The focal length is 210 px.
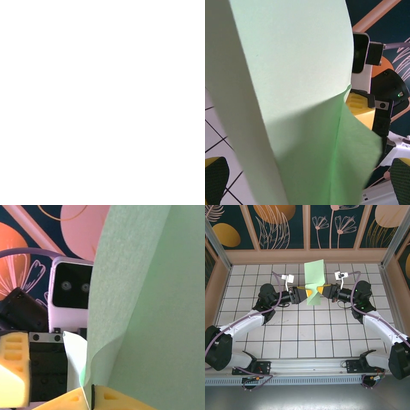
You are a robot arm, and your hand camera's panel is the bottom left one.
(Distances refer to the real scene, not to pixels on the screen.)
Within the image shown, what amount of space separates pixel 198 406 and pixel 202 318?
0.063 m

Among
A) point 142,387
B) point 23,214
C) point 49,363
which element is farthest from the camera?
point 23,214

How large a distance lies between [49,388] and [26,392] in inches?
3.09

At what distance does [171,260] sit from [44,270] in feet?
2.022

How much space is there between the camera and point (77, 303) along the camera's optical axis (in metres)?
0.198

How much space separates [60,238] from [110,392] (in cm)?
70.6

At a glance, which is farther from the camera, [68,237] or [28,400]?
[68,237]

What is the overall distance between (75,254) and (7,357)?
2.127ft

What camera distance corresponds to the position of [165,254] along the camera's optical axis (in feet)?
0.512

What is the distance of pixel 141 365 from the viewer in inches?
6.00

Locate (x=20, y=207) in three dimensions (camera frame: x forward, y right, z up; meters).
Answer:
(0.665, -0.257, 0.311)

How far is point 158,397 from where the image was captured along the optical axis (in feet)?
0.497

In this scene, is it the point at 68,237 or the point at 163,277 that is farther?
the point at 68,237

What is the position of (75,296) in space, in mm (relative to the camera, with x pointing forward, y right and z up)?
(196, -25, 10)

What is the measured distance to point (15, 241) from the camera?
0.685 meters

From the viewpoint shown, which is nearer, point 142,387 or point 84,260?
point 142,387

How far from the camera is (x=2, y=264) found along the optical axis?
68.2 cm

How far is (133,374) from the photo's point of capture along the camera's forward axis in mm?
152

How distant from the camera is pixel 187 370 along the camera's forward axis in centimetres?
15.3

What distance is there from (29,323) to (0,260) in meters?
0.519

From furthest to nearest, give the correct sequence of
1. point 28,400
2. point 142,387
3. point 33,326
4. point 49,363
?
point 33,326 → point 49,363 → point 142,387 → point 28,400

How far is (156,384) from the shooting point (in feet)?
0.499

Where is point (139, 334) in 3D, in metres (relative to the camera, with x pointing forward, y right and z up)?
(0.153, 0.026, -0.019)
